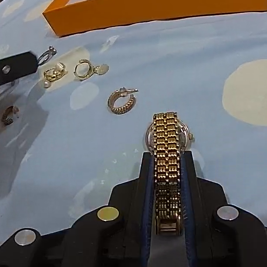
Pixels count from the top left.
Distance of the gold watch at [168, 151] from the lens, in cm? It's about 11.8 centimetres away.
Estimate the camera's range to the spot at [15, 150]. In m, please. Somewhere near 0.187 metres.
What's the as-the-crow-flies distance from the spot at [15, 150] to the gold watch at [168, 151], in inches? Roughly 4.9 inches in a straight line.
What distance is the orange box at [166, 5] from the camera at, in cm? About 18.6 centimetres.
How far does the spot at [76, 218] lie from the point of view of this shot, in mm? Looks like 137 millimetres.
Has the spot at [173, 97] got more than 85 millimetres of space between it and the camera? yes
